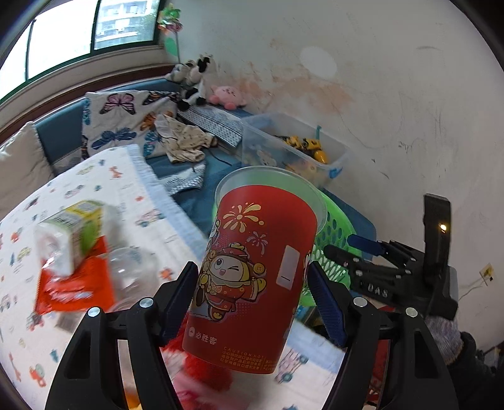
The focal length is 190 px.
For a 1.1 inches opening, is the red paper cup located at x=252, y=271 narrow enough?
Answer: No.
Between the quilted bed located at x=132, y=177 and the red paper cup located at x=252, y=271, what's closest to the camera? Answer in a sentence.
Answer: The red paper cup is in front.
